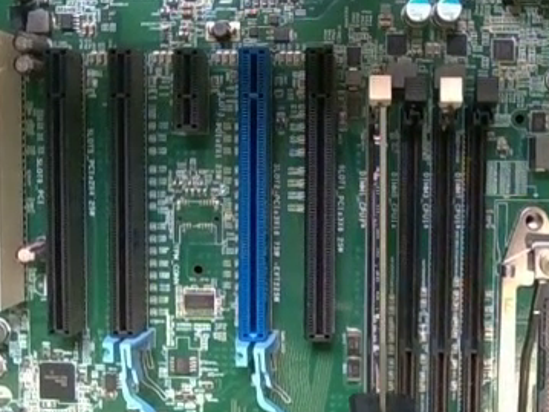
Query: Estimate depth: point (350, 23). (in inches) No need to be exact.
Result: I'd estimate 7 in.
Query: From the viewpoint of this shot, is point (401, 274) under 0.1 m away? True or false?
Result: false
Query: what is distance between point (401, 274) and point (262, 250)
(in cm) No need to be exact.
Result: It comes to 4 cm.
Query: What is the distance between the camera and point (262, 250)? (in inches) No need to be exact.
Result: I'd estimate 8 in.
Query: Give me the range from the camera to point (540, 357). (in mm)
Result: Roughly 186 mm from the viewpoint.
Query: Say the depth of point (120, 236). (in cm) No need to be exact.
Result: I'd estimate 20 cm.
